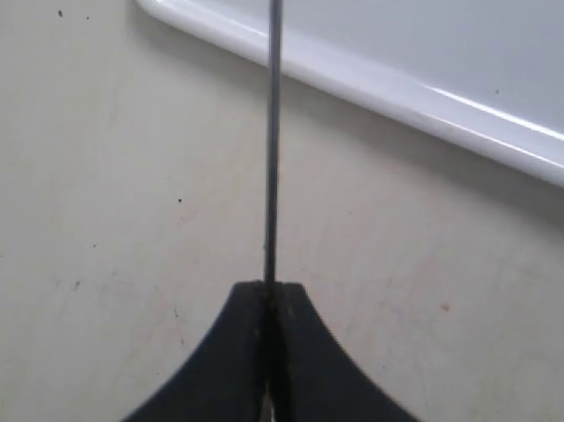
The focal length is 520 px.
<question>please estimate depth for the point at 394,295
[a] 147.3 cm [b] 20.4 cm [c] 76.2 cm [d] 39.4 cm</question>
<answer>b</answer>
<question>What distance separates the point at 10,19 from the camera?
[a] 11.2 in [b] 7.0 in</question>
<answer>a</answer>
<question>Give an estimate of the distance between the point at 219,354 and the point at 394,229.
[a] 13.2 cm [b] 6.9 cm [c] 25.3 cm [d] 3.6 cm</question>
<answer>a</answer>
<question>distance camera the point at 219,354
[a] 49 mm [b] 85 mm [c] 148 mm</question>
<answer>b</answer>
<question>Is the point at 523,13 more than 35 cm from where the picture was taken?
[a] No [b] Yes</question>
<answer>a</answer>
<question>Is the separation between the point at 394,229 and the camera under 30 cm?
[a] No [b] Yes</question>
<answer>b</answer>
